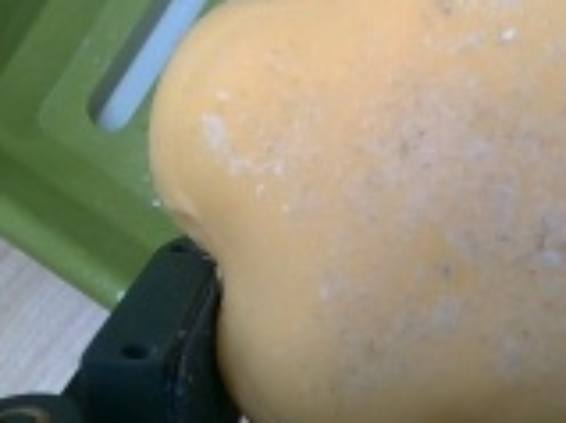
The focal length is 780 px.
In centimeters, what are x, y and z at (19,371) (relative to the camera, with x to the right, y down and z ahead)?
(-6.0, 3.7, 18.2)

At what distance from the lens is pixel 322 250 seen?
0.214 ft

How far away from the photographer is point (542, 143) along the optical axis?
62 mm

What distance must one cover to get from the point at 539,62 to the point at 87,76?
127 mm

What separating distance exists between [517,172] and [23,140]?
0.129 meters

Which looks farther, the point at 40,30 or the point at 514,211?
the point at 40,30

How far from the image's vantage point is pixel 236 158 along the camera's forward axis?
0.218 feet

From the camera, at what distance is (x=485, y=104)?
62 mm

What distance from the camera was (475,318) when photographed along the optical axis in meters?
0.064

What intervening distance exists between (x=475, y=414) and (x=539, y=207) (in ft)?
0.063

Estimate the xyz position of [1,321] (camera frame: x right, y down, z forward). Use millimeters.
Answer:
(-64, 26, 183)

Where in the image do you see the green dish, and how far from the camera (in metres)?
(55, 44), 0.170 metres

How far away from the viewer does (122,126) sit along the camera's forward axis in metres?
0.171

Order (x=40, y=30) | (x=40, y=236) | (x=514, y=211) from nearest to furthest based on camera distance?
(x=514, y=211) → (x=40, y=236) → (x=40, y=30)

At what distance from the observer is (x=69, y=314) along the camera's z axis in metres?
0.180

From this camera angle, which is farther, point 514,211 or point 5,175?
point 5,175

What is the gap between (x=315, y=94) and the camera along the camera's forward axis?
0.213ft
